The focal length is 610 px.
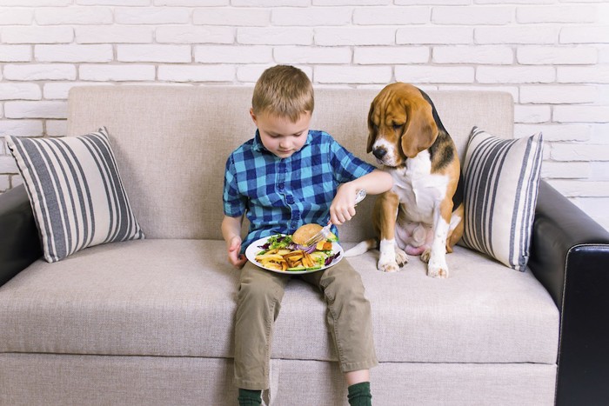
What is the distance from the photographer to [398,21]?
276 cm

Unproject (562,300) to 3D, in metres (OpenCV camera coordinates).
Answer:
(0.76, 0.29, 1.79)

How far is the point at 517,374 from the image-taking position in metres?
1.82

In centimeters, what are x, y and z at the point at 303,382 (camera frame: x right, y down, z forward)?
(0, 54, 184)

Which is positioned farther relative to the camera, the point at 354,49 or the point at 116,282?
the point at 354,49

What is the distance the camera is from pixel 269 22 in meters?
2.78

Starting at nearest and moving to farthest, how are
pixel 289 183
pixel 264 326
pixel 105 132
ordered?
pixel 264 326 → pixel 289 183 → pixel 105 132

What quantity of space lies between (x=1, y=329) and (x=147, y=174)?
867 mm

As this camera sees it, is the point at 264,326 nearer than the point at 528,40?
Yes

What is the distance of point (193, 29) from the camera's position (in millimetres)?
2803

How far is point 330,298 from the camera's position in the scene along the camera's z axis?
1813 mm

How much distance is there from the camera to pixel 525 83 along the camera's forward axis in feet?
9.21

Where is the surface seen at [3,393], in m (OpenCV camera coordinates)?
(-0.94, 0.59, 1.89)

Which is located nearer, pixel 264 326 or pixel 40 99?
pixel 264 326

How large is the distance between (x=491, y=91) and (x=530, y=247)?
0.76 metres

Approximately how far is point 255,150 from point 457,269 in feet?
2.66

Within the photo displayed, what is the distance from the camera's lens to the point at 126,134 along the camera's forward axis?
2.52 metres

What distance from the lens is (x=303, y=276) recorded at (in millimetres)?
2006

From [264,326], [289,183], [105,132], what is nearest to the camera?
[264,326]

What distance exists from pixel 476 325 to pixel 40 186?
4.98ft

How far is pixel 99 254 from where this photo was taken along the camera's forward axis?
222 cm

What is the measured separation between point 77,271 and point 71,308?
8.6 inches

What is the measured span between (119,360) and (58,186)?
687 mm
